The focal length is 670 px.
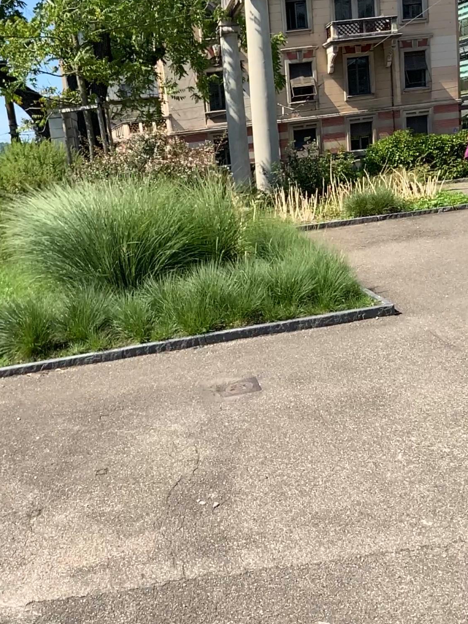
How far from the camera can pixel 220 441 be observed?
3.51m

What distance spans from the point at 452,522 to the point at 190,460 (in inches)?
51.1

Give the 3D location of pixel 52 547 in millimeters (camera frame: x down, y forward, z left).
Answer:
(960, 2740, 740)

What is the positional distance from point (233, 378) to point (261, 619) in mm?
2327

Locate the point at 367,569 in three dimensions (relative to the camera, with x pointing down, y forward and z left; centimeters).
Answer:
(89, 236, -46)

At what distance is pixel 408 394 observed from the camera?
3797 millimetres

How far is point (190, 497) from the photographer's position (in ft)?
9.81

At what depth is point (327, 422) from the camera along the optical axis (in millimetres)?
3569

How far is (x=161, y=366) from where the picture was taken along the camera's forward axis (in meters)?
4.96

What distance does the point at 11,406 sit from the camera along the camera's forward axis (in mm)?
4389

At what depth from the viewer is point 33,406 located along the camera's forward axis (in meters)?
4.36

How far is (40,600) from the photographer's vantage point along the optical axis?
95.4 inches

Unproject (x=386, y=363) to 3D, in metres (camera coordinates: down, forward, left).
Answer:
(0.33, 4.34, -0.97)

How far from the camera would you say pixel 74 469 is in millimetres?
3398

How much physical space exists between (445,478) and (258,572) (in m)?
0.93
